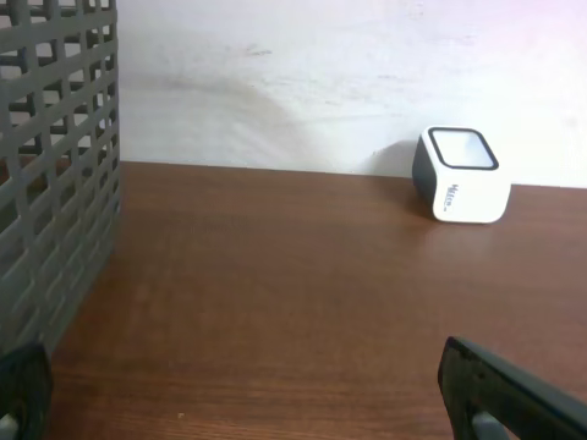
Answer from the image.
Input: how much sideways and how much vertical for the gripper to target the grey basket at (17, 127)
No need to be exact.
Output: left 12 centimeters and up 3 centimeters
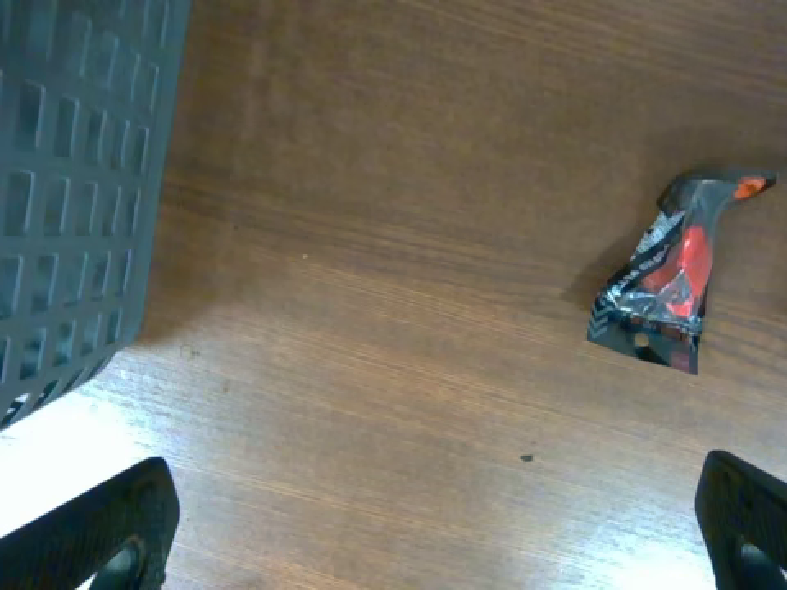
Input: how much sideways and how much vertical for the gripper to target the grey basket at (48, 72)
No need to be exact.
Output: left 17 centimeters and up 6 centimeters
